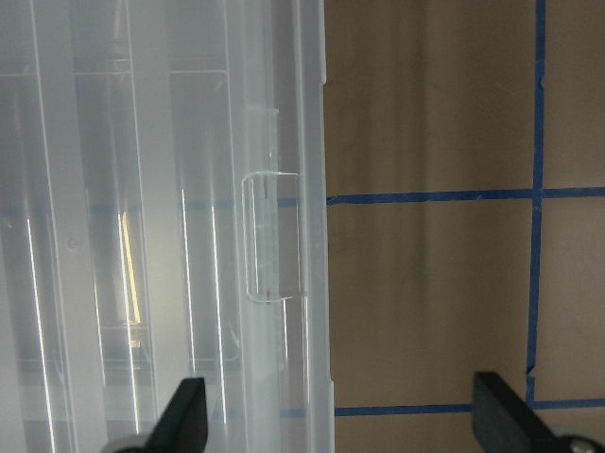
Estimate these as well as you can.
Q: How far do you reckon the surface at 341,177 is from the surface at 381,210?
A) 2.1 in
B) 3.4 in
A: A
Q: Could you work out the distance between the surface at 372,90 and the surface at 563,357?
A) 14.0 in
B) 29.5 in
A: A
Q: In the actual world, the surface at 502,229 is how far from the surface at 545,217?
A) 4.0 in
B) 1.8 in
C) 0.8 in
A: B
Q: I need to know: is the surface at 381,210 over 7.5 in from the camera?
A) No
B) Yes
A: B
Q: Camera-to-surface at 563,357 range?
A) 56.1 in
B) 27.2 in
C) 39.1 in
D) 18.9 in
A: D
